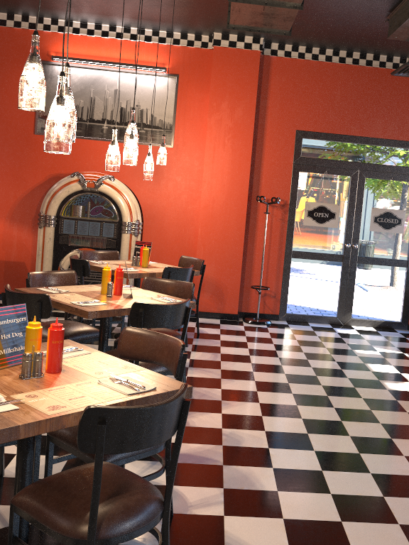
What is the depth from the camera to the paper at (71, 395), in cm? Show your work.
Opposite edges: (13, 396), (129, 398)
Real size across the line of sight ≈ 44.8 cm
Apparent size = √((129 - 13)² + (398 - 396)²) = 116 px
Focal length ≈ 630 px
Depth = focal length · real size / apparent size = 630 · 44.8 / 116 = 243.3 cm
